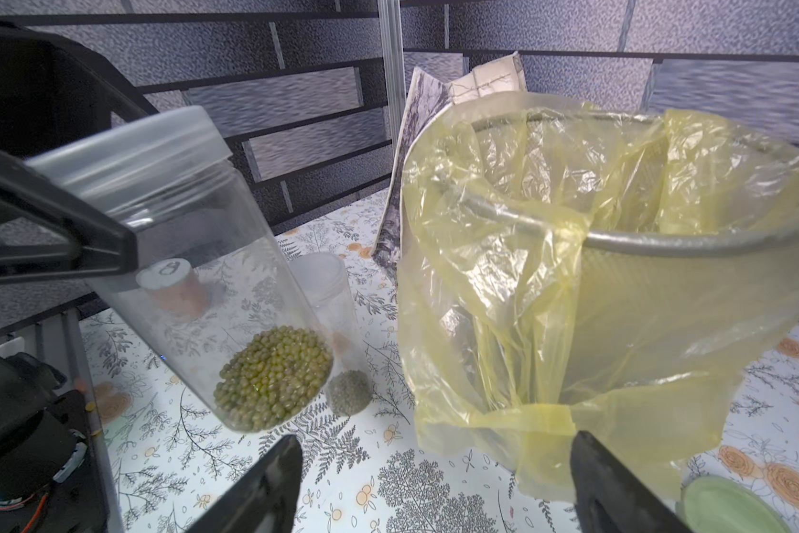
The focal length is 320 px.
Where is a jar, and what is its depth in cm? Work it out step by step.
Position in the image: (212, 299)
Opposite edges: (113, 129), (268, 427)
Apparent size = √((268 - 113)² + (427 - 129)²) = 336 px
Actual size ≈ 12.7 cm
Distance from the camera = focal length · actual size / apparent size = 320 · 12.7 / 336 = 12.1 cm
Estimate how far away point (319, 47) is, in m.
0.674
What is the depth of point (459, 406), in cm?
14.2
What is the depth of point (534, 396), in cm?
15.1
